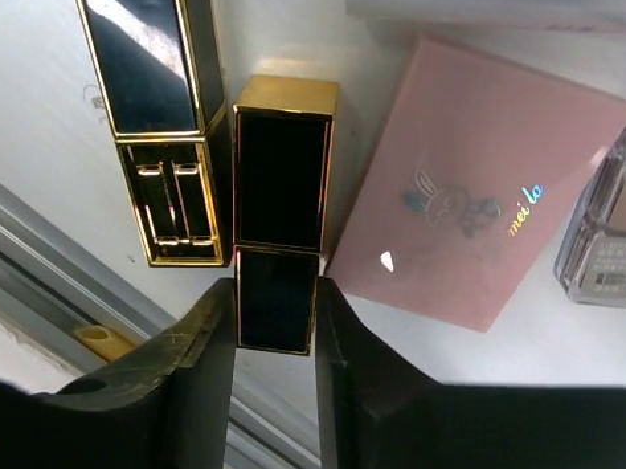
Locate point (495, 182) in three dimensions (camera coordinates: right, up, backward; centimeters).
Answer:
(4.5, 1.3, -12.9)

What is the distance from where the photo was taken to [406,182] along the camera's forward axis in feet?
0.43

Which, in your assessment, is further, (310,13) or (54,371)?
(54,371)

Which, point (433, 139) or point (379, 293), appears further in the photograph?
point (379, 293)

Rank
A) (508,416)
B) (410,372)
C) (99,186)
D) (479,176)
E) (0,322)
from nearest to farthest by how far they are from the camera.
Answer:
(508,416), (410,372), (479,176), (99,186), (0,322)

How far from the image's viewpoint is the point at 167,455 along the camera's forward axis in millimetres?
69

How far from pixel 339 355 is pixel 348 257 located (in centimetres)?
5.7

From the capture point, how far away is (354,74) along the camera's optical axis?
0.413ft

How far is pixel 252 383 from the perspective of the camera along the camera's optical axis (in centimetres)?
19.1

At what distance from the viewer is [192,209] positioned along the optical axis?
0.13 meters

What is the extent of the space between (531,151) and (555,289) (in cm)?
5.2

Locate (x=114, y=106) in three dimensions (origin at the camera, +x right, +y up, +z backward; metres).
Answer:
(-0.044, 0.029, -0.114)

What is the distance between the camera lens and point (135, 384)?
74 mm

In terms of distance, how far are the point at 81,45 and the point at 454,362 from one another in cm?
14.7

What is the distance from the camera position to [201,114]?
11.4 cm

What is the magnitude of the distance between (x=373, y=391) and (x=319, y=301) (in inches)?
2.20

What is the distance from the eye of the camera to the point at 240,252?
132 mm

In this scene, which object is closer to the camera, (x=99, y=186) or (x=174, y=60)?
(x=174, y=60)

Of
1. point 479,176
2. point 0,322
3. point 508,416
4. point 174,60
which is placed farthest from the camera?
point 0,322

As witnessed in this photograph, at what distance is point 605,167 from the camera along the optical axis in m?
0.13

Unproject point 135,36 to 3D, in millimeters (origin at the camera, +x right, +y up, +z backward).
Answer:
(-37, 41, -105)

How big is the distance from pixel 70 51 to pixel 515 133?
0.365ft
